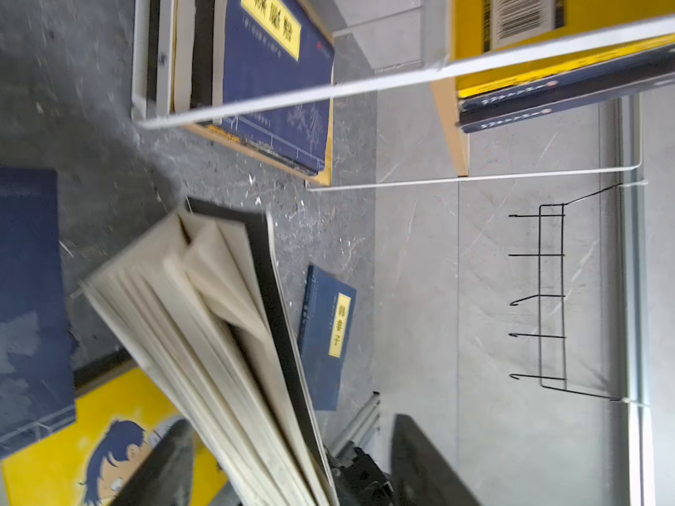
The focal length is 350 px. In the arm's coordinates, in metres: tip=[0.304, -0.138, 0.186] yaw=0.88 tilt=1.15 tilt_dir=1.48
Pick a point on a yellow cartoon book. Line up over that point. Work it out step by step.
Yellow cartoon book: pixel (63, 478)
Spot straight below the gripper: (5, 371)
Error right in the picture ≈ 0.035 m
Error up in the picture ≈ -0.062 m
Picture right, in the arm's axes = (cos(yaw), sin(yaw)) = (cos(0.88), sin(0.88)) = (0.637, 0.771)
Picture up, in the arm's axes = (-sin(yaw), cos(yaw)) = (-0.771, 0.637)
Move = error right * picture right + error up * picture up = 0.035 * (0.637, 0.771) + (-0.062) * (-0.771, 0.637) = (0.070, -0.013) m
Target = tip + move = (0.304, -0.138) + (0.070, -0.013) = (0.374, -0.151) m
Distance to move = sqrt(0.070^2 + (-0.013)^2) = 0.071 m
Lined up before moving (within 0.02 m)? 0.071 >= 0.02, so no
